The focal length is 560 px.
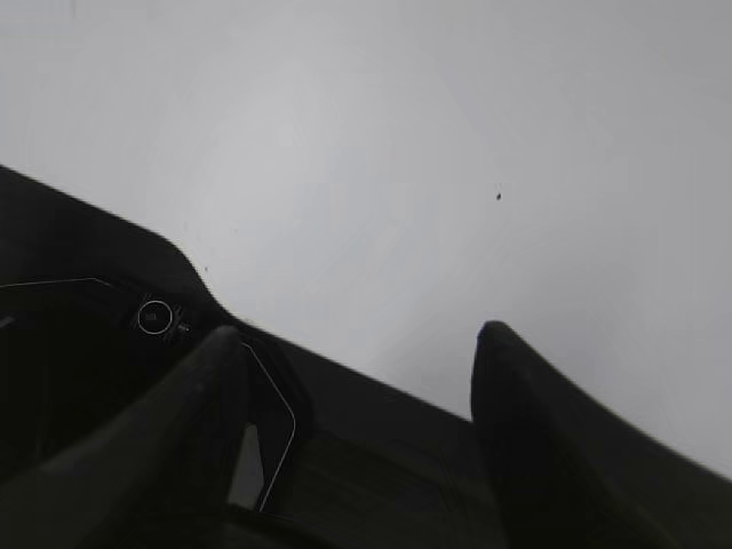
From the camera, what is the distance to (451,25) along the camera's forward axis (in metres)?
0.290

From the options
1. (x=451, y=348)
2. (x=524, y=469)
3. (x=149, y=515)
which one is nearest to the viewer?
(x=149, y=515)

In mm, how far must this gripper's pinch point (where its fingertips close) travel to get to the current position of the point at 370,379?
159

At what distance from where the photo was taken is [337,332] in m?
0.275

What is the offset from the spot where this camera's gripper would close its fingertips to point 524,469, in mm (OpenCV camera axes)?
(27, 10, -28)

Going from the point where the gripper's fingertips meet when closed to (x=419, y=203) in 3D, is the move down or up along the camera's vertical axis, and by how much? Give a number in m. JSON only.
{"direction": "up", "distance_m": 0.051}

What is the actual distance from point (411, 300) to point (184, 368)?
18.7 centimetres

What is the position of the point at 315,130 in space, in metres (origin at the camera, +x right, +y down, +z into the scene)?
(-0.027, -0.062, 0.283)

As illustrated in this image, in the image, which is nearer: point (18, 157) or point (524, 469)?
point (524, 469)

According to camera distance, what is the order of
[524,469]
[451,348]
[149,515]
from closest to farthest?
1. [149,515]
2. [524,469]
3. [451,348]

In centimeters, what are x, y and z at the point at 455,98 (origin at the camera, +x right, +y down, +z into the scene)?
(4.5, -7.9, 28.7)

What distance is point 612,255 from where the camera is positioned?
0.283 meters

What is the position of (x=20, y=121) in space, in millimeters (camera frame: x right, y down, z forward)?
(-171, -65, 278)

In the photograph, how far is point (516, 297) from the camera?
28.0cm

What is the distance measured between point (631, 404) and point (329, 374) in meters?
0.150

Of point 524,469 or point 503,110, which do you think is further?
point 503,110

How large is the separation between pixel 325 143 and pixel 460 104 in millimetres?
72

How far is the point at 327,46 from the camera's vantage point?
0.287m

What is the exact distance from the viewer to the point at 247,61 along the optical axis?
0.933 ft

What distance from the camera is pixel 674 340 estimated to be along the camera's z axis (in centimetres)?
28.0

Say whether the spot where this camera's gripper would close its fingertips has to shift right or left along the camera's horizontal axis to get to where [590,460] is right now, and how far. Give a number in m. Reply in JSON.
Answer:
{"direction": "right", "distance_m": 0.030}

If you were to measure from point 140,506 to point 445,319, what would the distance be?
222 millimetres

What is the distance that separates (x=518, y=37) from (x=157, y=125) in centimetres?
18.9

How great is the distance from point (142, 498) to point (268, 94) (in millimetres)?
245

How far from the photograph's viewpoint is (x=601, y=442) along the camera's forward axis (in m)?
0.077

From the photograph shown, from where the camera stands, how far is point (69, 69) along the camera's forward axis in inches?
11.05
